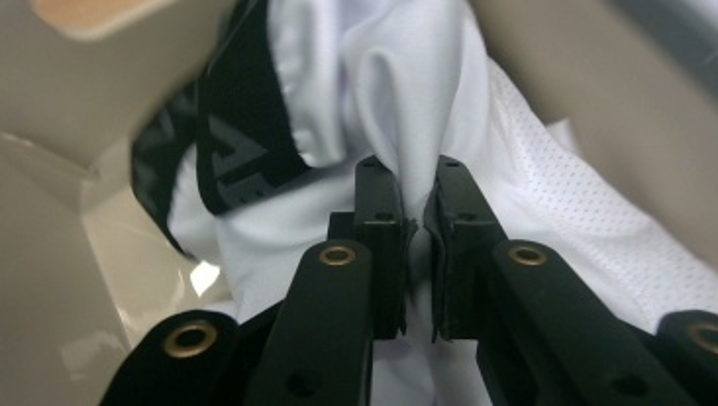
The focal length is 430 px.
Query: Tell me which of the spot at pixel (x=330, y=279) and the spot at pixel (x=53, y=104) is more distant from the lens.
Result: the spot at pixel (x=53, y=104)
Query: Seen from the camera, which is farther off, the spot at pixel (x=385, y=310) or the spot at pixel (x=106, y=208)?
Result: the spot at pixel (x=106, y=208)
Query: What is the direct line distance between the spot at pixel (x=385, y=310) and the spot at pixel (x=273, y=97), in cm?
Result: 8.8 centimetres
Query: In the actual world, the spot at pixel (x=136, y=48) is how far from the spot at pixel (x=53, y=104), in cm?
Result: 3.7 centimetres
